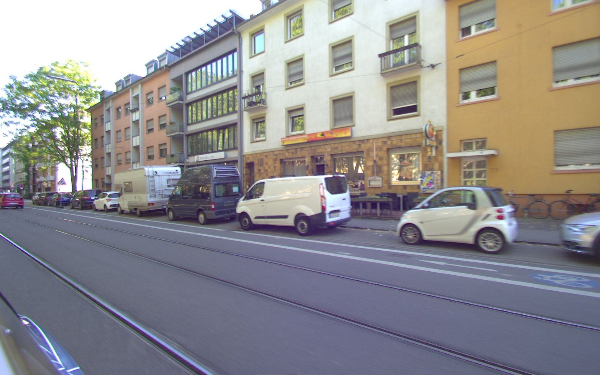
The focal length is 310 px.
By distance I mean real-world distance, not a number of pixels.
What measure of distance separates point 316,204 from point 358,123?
8580mm

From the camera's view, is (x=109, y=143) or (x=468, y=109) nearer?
(x=468, y=109)

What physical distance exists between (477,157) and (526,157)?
180 cm

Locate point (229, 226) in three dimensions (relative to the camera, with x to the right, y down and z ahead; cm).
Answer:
(-283, 166, 1342)

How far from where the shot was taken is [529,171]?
12.2 meters

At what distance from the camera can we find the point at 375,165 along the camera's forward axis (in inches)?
651

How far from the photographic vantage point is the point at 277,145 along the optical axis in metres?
21.3

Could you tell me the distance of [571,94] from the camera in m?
11.4

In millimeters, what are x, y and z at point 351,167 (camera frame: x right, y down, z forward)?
(3237, -1046, 17937)

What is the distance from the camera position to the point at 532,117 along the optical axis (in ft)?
39.9

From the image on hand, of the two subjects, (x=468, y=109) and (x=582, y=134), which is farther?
(x=468, y=109)

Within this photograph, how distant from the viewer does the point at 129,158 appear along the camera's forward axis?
37.7m

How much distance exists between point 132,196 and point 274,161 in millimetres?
9164

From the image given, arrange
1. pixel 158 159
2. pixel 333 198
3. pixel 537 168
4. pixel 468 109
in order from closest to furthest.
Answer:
1. pixel 333 198
2. pixel 537 168
3. pixel 468 109
4. pixel 158 159

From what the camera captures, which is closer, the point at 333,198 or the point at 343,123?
the point at 333,198

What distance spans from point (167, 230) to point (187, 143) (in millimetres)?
19065

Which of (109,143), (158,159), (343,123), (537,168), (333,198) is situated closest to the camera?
(333,198)

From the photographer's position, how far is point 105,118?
139 ft

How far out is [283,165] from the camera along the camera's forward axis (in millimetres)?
21414

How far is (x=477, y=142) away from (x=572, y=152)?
318 cm

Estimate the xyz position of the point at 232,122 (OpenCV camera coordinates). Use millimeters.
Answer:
(-4863, -4799, 24212)

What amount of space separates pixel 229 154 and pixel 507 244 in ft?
68.5

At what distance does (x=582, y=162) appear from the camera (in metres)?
11.4
